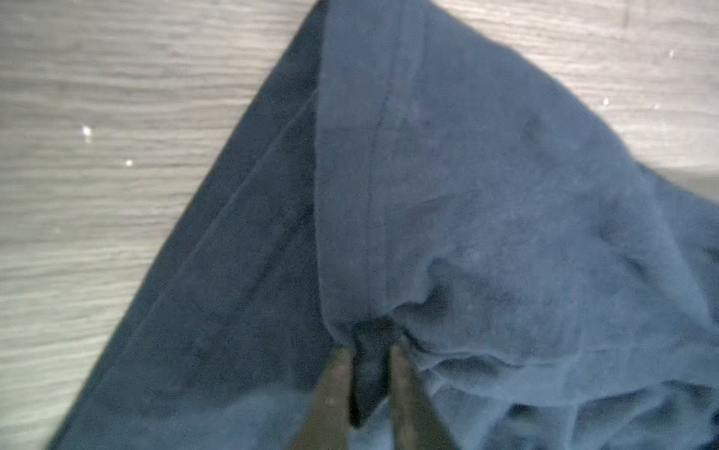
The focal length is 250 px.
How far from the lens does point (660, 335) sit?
0.392 ft

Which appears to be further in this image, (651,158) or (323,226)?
(651,158)

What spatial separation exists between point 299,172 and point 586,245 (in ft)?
0.400

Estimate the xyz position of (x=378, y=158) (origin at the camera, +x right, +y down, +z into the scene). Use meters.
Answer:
(0.005, -0.019, 0.090)

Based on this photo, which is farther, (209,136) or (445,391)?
(445,391)

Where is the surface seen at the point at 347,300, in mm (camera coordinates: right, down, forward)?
(-7, 28, 92)

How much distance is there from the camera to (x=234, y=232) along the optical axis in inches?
3.42

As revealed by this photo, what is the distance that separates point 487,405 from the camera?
0.108m

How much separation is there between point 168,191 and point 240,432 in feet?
0.280

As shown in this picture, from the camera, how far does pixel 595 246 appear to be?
10.8cm

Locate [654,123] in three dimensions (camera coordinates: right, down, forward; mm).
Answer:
(139, -42, 121)

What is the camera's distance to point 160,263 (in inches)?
3.27

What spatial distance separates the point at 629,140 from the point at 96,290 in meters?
0.220

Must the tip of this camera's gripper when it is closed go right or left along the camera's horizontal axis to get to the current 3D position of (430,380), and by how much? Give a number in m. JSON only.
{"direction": "right", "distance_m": 0.027}

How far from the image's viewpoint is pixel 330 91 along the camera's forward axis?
3.34 inches

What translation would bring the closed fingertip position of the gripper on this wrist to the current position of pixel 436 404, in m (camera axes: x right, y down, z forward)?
(0.031, 0.023, 0.012)

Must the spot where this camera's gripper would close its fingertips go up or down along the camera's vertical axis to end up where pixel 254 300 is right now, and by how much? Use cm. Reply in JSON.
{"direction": "up", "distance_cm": 2.3}

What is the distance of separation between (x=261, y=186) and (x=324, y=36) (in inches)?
2.03

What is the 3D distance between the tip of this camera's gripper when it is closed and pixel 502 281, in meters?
0.061

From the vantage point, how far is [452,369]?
0.102 metres

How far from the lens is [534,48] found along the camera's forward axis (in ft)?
0.334

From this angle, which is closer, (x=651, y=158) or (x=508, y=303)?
(x=508, y=303)

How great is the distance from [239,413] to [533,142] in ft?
0.481

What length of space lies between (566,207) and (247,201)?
0.125 meters

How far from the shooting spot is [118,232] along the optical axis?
7.9 cm
